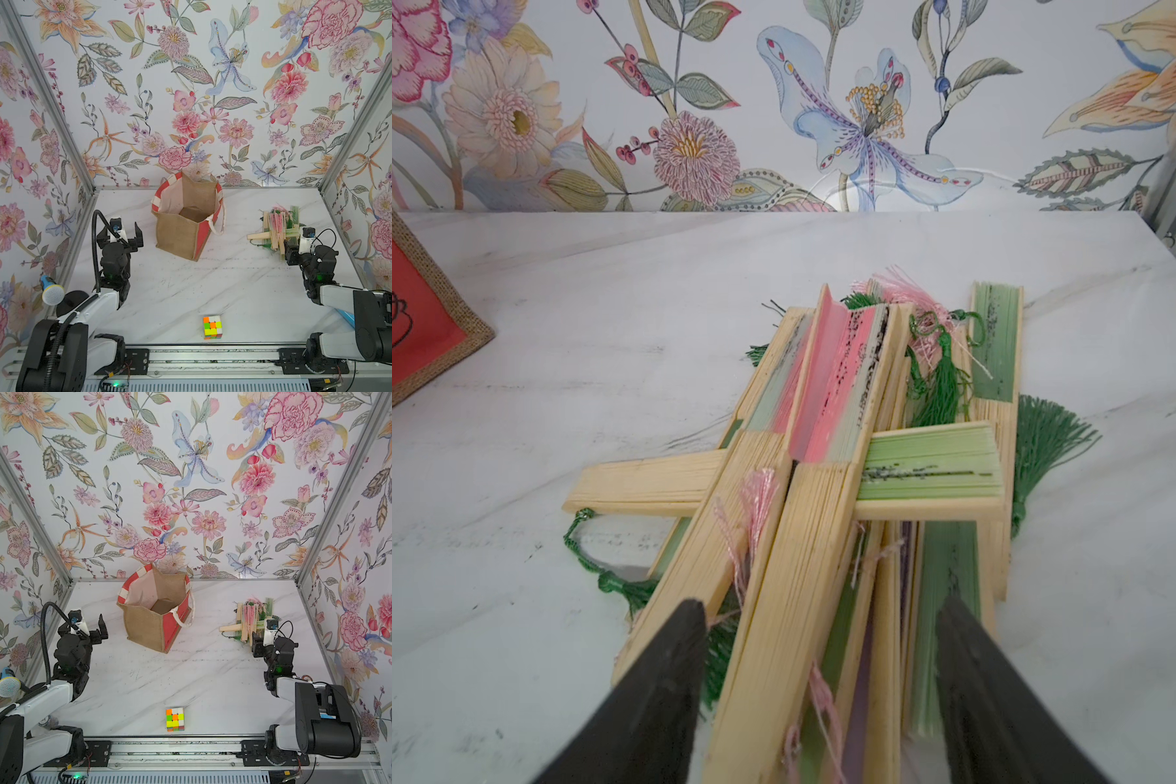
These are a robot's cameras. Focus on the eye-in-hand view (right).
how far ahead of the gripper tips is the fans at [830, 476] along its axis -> 7.9 centimeters along the approach axis.
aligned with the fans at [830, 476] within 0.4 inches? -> no
